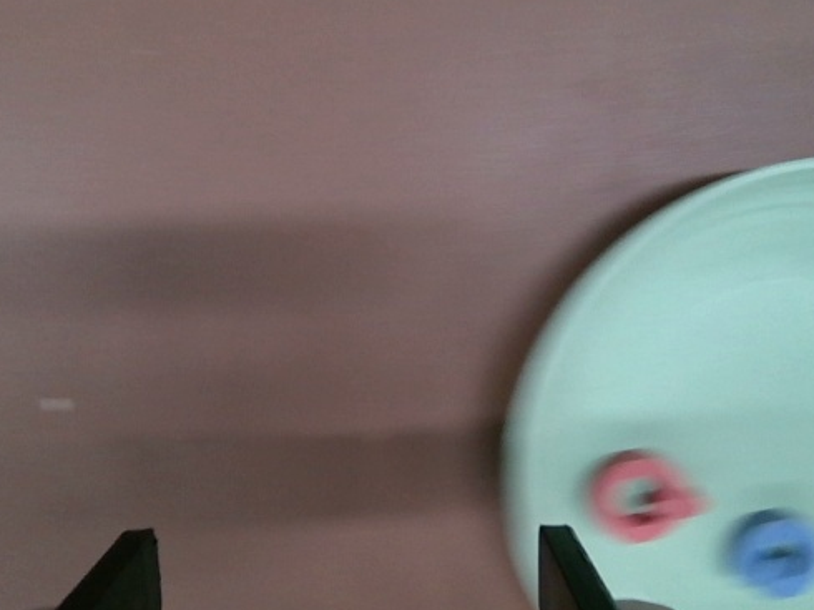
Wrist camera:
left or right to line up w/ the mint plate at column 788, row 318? Right.
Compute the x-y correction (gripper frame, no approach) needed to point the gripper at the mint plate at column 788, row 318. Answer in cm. 15cm right and 5cm up.
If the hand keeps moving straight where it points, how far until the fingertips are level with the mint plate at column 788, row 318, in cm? 6cm.
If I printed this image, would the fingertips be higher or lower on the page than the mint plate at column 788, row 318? Lower.
